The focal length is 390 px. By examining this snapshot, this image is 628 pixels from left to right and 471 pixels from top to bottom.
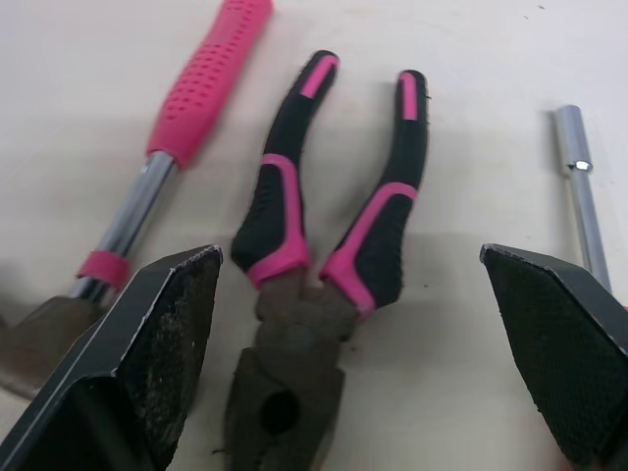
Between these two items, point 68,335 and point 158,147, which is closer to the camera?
point 68,335

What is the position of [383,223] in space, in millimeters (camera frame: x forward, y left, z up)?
(114, -20, 4)

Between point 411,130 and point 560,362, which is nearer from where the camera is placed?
point 560,362

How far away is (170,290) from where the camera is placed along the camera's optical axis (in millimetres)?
69

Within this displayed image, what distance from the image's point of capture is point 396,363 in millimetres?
107

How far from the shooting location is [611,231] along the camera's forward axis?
0.130 m

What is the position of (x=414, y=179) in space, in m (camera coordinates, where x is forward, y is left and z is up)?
(0.124, -0.032, 0.018)

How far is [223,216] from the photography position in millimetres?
127

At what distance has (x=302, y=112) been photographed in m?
0.136

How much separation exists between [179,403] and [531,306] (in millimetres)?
72

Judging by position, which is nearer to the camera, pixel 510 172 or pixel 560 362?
pixel 560 362

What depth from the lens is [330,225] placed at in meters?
0.128

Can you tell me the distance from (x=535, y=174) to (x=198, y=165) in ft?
0.402

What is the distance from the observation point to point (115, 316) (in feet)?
0.203

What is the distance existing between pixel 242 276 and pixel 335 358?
0.040 meters

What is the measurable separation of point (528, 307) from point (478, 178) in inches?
2.82

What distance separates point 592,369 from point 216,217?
0.105m

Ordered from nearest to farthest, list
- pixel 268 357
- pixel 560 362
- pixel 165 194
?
pixel 560 362 < pixel 268 357 < pixel 165 194

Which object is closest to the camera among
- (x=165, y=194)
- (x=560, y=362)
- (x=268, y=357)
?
(x=560, y=362)

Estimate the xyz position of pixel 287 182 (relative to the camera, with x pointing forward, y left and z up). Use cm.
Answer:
(11.9, 0.8, 1.7)

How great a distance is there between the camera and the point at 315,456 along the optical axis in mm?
85

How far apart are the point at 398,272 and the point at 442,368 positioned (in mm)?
29

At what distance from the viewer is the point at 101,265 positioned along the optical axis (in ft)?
0.346
